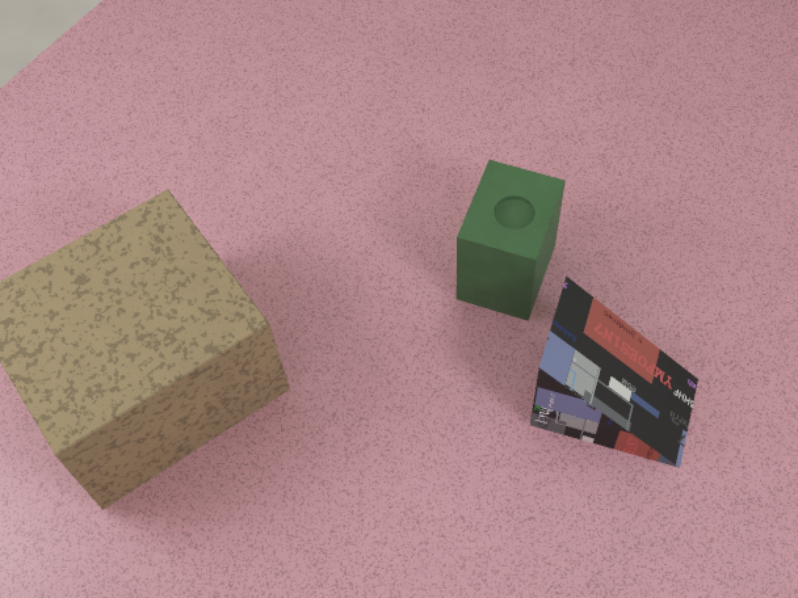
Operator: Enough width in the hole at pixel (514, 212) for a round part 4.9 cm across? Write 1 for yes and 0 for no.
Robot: 0
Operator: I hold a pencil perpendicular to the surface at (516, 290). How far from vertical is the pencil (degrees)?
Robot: 90
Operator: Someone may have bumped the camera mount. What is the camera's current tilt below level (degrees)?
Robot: 60
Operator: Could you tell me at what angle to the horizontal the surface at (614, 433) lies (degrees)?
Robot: 90
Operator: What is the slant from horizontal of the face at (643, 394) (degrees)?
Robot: 40
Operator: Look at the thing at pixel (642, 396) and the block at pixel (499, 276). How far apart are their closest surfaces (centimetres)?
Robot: 2.2
